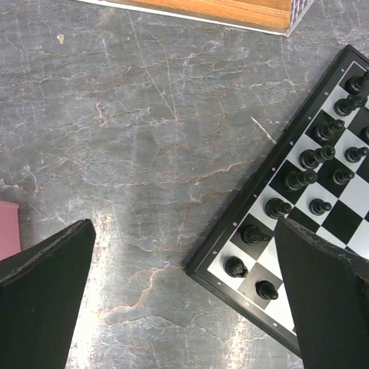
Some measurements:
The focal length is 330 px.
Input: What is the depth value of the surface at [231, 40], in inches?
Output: It's about 13.3 in away.
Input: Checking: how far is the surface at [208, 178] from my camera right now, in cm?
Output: Approximately 32.1 cm.
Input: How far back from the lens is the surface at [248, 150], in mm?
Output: About 328 mm.
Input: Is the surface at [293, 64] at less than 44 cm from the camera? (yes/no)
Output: yes
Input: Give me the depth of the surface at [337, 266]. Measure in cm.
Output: Looks like 9.2 cm.
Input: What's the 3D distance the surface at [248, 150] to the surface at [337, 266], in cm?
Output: approx 24.4 cm
